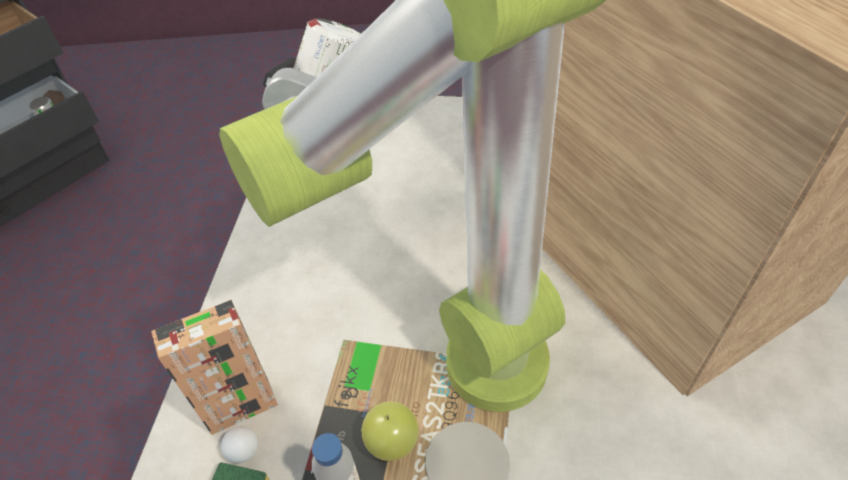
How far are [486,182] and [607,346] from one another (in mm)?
411

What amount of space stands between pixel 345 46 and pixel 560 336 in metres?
0.486

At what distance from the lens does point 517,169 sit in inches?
21.67

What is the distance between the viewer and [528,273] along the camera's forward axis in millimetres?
663

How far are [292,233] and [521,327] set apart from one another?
454 millimetres

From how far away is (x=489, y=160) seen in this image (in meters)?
0.549

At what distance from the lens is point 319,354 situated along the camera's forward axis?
885 millimetres

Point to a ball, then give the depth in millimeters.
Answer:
[239, 444], 763 millimeters

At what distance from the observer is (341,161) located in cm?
58.3

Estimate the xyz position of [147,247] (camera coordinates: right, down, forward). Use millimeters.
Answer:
(-953, 26, 2231)

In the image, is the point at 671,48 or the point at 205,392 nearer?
the point at 671,48

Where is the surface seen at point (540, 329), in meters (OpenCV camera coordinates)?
(0.133, 0.102, 0.739)

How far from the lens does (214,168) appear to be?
247.7 centimetres

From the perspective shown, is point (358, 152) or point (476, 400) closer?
point (358, 152)

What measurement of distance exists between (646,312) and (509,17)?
0.517m

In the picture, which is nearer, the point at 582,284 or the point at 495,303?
the point at 495,303

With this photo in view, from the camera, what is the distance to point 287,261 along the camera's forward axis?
0.992 m

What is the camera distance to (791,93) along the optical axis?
0.513 meters
